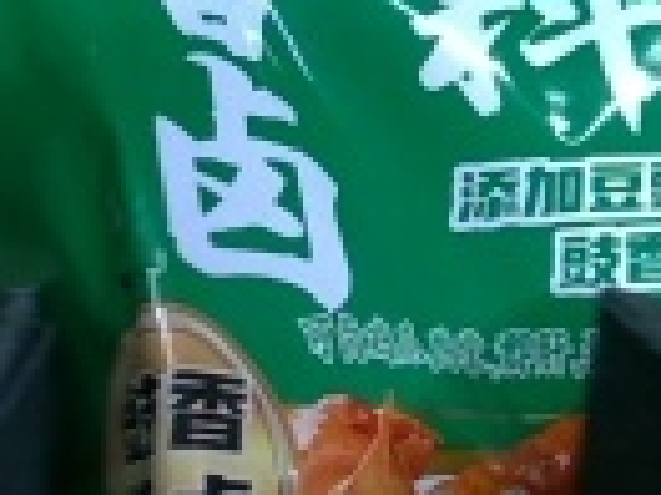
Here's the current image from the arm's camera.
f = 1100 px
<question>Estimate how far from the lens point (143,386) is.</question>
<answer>8.9 cm.</answer>
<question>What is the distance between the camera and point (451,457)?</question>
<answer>9.9 cm.</answer>
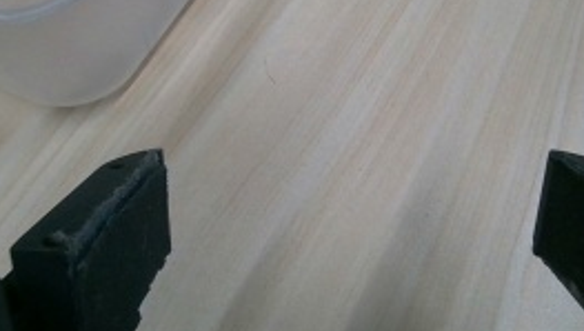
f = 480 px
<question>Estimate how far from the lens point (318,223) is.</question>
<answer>14.1 cm.</answer>
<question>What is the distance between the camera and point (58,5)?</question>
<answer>10.8 cm.</answer>
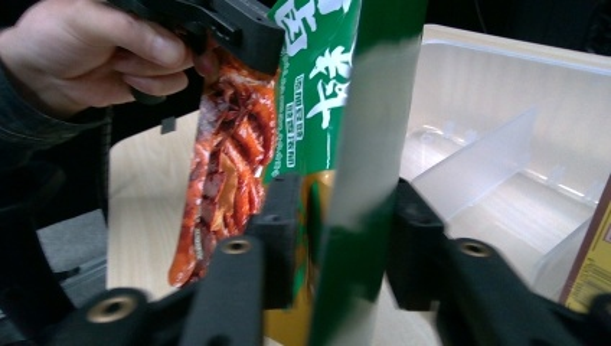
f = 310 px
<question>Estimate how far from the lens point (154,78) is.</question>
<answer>20.1 cm.</answer>
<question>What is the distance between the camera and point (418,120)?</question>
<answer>33.3 cm.</answer>
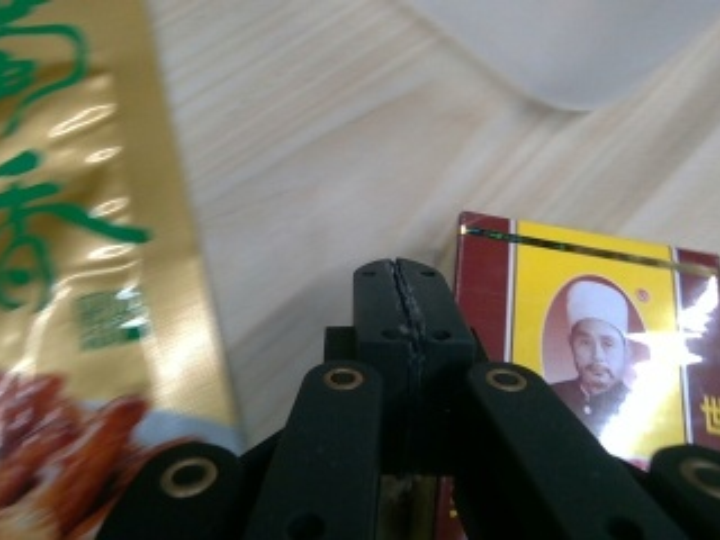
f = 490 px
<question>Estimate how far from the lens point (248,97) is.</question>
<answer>13.8 cm.</answer>
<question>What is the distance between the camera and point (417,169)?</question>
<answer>13.5 cm.</answer>
